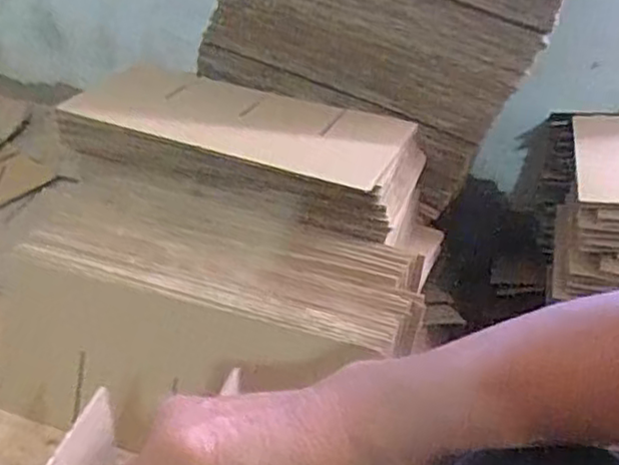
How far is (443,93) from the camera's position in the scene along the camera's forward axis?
0.695 m

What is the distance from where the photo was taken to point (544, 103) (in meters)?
0.829

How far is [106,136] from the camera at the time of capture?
0.644 meters

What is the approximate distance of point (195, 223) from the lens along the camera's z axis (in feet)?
2.015

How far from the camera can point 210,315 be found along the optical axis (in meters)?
0.531

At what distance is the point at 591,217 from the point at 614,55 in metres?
0.274

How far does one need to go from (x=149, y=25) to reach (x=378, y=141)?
42.8 cm

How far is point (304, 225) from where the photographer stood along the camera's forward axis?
61.0cm

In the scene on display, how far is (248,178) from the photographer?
627 mm

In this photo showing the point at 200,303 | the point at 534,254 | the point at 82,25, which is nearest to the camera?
the point at 200,303

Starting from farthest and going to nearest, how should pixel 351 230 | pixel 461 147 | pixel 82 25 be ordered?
pixel 82 25 → pixel 461 147 → pixel 351 230

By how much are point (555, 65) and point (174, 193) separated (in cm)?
46.1

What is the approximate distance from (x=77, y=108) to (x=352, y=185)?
0.272 meters

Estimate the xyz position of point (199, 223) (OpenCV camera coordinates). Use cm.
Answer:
(-9.7, -0.8, 61.4)

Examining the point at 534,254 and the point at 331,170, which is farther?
the point at 534,254

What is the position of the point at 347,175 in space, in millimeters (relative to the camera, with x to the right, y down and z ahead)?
(31, -47, 577)

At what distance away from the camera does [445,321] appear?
29.28 inches

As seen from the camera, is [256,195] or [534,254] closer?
[256,195]

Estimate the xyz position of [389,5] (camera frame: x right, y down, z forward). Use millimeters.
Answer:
(78, -221, 670)

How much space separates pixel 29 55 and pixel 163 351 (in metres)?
0.605

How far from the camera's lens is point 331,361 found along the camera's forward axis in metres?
0.514

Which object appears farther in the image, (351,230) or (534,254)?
(534,254)

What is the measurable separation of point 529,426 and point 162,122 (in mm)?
437
